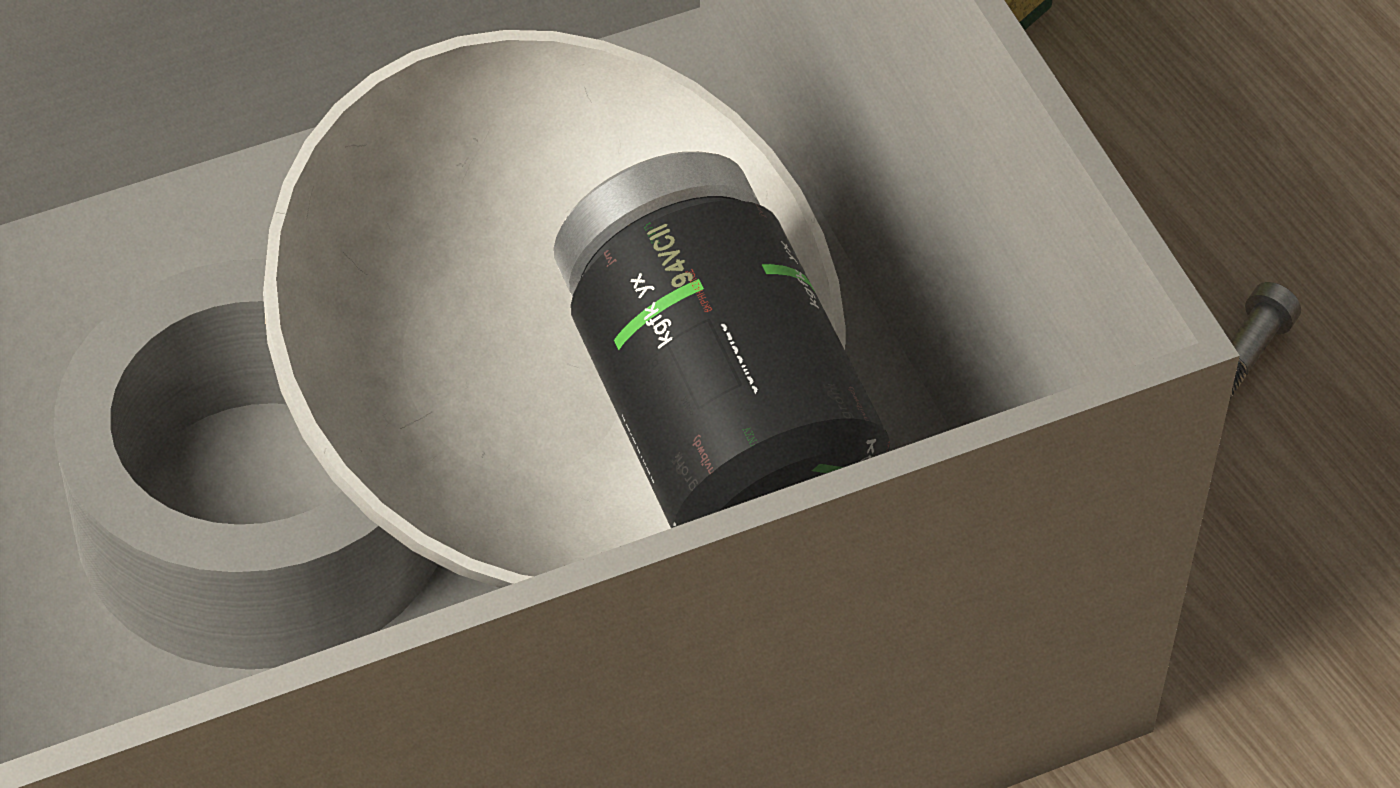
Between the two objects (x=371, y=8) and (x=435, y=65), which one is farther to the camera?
(x=371, y=8)

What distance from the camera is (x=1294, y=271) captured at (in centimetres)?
107.2

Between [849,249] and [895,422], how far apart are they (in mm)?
62

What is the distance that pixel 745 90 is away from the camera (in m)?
1.108

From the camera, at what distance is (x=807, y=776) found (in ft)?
2.984

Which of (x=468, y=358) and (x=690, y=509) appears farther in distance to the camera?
(x=468, y=358)

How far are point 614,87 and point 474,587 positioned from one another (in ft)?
0.477

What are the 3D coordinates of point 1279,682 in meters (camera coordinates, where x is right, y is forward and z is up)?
(0.161, 0.985, -0.080)

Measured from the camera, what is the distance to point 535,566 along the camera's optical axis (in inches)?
36.99

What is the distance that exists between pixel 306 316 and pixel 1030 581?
0.208 metres

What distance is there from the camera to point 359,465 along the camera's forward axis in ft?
3.071

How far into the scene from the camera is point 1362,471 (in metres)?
1.028

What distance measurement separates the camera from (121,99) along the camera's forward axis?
105.0 cm

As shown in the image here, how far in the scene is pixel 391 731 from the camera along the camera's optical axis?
31.82 inches

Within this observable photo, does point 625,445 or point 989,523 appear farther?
point 625,445

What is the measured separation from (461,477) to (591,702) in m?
0.138

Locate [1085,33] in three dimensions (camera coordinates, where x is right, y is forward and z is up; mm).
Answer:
(123, 1129, 115)
